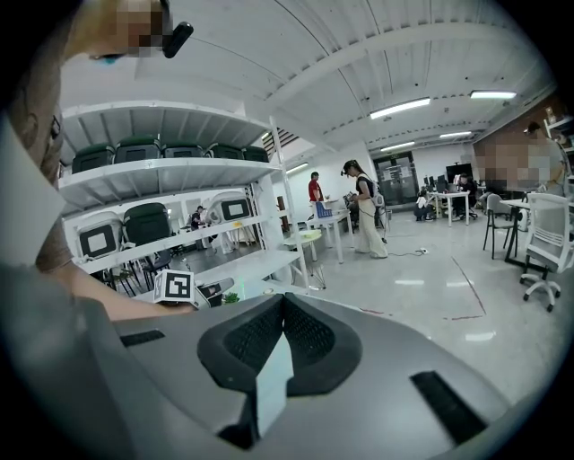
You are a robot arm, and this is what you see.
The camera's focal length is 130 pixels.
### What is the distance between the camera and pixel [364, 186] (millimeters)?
1894 millimeters

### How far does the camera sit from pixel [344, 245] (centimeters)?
289.6 centimeters

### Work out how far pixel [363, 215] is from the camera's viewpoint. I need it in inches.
81.1 inches

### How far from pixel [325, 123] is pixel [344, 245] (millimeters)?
3003 millimeters

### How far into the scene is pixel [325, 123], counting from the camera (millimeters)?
2817 millimeters

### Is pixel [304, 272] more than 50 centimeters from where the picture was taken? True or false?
True

